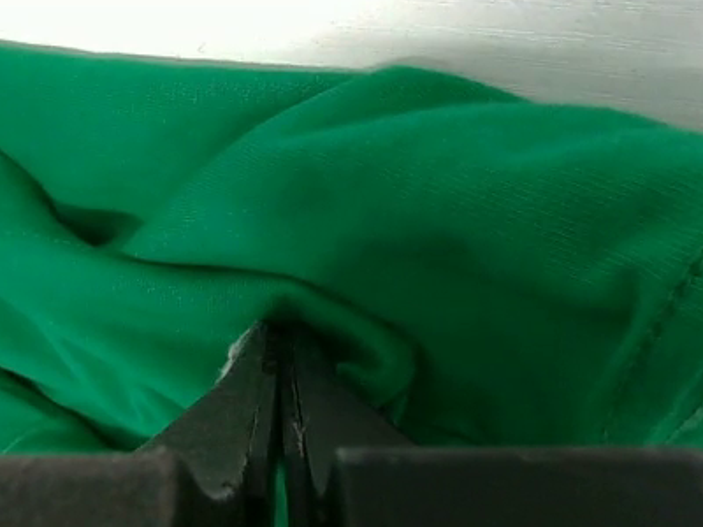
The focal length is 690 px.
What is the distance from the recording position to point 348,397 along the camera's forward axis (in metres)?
0.100

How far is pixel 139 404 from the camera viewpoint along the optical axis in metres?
0.168

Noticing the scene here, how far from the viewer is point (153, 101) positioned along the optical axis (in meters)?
0.135

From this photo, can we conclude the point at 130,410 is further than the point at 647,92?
Yes

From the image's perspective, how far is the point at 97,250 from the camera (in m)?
0.151

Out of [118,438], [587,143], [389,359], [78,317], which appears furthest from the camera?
[118,438]

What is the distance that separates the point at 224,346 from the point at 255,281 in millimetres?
19

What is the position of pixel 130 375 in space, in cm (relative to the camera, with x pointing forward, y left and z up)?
(15.9, 5.3, -2.6)

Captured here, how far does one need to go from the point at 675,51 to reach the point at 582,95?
1.4 centimetres

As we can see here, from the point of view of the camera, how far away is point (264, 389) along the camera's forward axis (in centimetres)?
10.3

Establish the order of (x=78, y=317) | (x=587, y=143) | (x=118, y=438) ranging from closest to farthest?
(x=587, y=143), (x=78, y=317), (x=118, y=438)

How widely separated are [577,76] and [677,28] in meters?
0.014

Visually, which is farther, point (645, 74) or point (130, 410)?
point (130, 410)

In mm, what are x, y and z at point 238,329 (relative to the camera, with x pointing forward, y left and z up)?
(138, 24, -13)

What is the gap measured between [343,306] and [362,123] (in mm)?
33

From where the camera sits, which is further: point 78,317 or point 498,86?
point 78,317

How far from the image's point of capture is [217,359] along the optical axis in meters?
0.145

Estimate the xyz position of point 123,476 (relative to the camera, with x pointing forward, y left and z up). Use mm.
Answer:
(33, 11, -10)

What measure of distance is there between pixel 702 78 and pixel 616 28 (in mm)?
14

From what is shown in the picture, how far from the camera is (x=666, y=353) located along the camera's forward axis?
0.102 metres

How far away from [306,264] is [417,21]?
0.150 feet

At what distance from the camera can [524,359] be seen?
11.7cm

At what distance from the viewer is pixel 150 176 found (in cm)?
14.2
